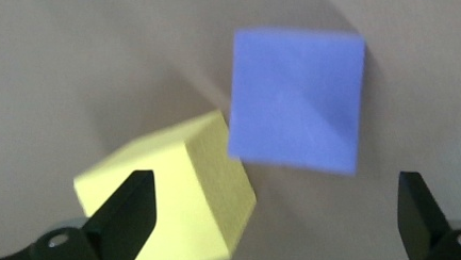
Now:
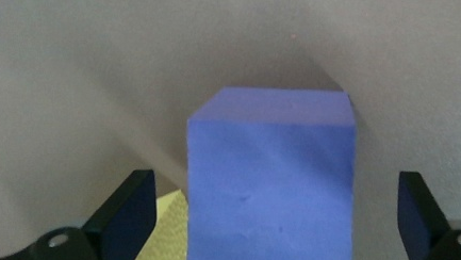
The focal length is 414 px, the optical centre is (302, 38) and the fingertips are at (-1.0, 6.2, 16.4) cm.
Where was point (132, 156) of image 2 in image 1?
[183, 82]
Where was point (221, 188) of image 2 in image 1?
[257, 87]
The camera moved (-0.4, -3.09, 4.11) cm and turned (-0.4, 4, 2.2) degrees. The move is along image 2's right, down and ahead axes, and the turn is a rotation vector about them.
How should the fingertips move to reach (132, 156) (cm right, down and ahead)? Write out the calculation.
Same point in image 1: (183, 82)
Lens distortion: small
With the camera's turn undone = (183, 82) rotated by (0.4, -4, -2.2) degrees = (153, 85)
Disparity in y = 85 - 156 = -71 px
Pixels from centre = 85 - 38 = 47 px
Depth = (focal length * move down - pixels from centre * move ahead) / disparity = (414 * (-3.09) - 47 * 4.11) / (-71) = (-1279.26 - 193.17) / (-71) = -1472.43 / (-71) = 20.7 cm
Right of the camera = (x - centre x) * depth / focal length = (132 - 302) * 20.7 / 414 = -8.5 cm
Down from the camera = (y - centre y) * depth / focal length = (156 - 38) * 20.7 / 414 = 5.9 cm
From the fingertips = (right, down, depth) - fingertips = (-8.5, 5.9, 20.7) - (-1.0, 6.2, 16.4) = (-7.5, -0.3, 4.3) cm
Between the fingers? no
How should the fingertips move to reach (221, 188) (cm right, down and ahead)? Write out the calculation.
Same point in image 1: (257, 87)
Lens distortion: small
With the camera's turn undone = (257, 87) rotated by (0.4, -4, -2.2) degrees = (229, 87)
Disparity in y = 87 - 188 = -101 px
Pixels from centre = 87 - 38 = 49 px
Depth = (focal length * move down - pixels from centre * move ahead) / disparity = (414 * (-3.09) - 49 * 4.11) / (-101) = (-1279.26 - 201.39) / (-101) = -1480.65 / (-101) = 14.7 cm
Right of the camera = (x - centre x) * depth / focal length = (221 - 302) * 14.7 / 414 = -2.9 cm
Down from the camera = (y - centre y) * depth / focal length = (188 - 38) * 14.7 / 414 = 5.3 cm
From the fingertips = (right, down, depth) - fingertips = (-2.9, 5.3, 14.7) - (-1.0, 6.2, 16.4) = (-1.9, -0.9, -1.7) cm
Between the fingers? maybe
